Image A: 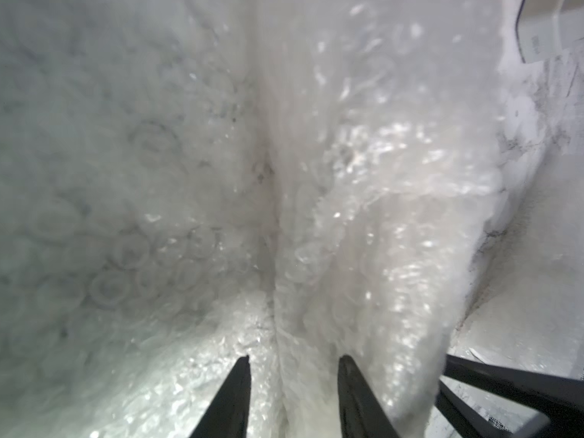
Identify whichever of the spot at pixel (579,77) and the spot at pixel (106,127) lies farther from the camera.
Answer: I think the spot at pixel (579,77).
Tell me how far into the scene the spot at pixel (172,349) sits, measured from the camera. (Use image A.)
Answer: 94mm.
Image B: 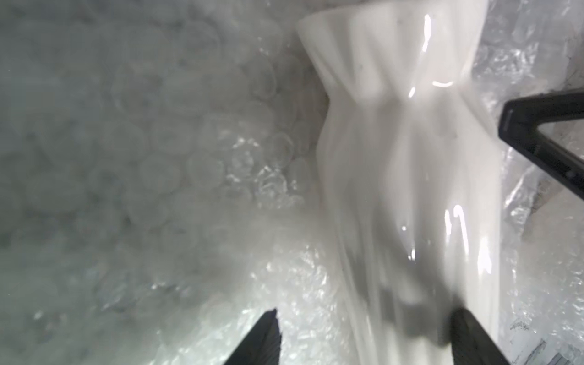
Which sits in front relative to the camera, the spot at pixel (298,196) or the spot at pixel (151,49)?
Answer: It's the spot at pixel (151,49).
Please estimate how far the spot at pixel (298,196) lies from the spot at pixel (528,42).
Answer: Around 157mm.
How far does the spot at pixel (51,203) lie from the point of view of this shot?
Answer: Approximately 83mm.
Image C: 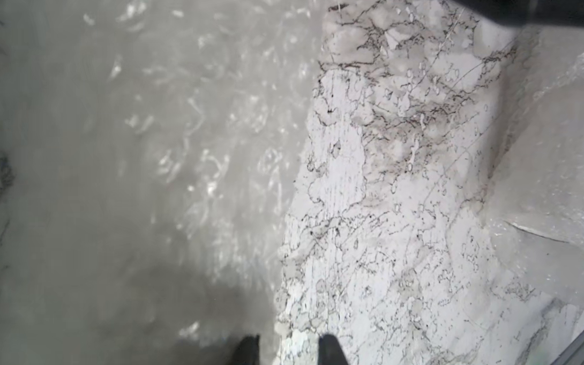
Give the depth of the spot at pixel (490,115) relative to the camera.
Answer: The spot at pixel (490,115) sits about 285mm away.
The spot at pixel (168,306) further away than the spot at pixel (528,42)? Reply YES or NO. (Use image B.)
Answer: NO
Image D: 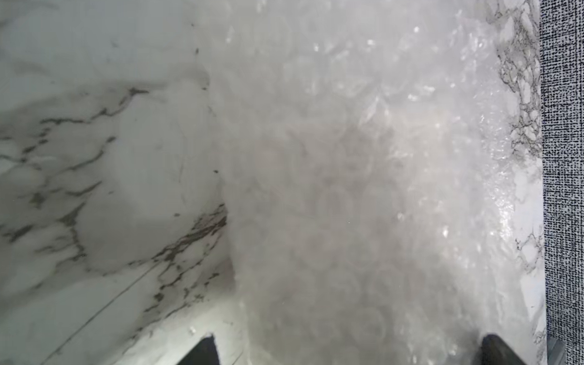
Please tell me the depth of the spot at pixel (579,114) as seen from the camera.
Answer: I'd say 342mm.
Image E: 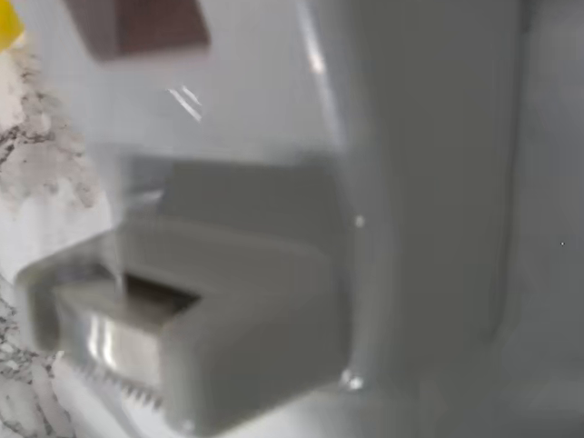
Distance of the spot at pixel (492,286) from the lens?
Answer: 74mm.
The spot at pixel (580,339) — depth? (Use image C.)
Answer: Depth: 562mm.
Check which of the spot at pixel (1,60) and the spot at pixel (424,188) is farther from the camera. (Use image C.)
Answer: The farther one is the spot at pixel (424,188).
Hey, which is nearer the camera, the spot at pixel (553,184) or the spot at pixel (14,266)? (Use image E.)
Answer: The spot at pixel (553,184) is closer.
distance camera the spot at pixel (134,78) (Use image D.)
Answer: The camera is 100mm from the spot at pixel (134,78).
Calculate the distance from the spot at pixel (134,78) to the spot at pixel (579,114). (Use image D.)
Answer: Somewhere around 467mm.
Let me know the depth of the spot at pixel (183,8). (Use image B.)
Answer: 79mm from the camera.
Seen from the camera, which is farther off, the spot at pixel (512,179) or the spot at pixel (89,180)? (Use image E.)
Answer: The spot at pixel (89,180), by depth.
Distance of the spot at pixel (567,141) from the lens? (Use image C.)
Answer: The camera is 269mm from the spot at pixel (567,141).
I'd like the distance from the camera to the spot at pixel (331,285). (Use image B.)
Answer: Roughly 134mm.
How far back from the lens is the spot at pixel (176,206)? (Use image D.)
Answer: 109mm.
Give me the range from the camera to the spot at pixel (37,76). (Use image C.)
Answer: It's 95mm away.
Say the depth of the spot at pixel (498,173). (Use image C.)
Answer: 297mm from the camera.
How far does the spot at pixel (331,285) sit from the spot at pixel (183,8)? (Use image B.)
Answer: Looks like 107mm.
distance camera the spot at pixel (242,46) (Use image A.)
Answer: Depth: 86mm.
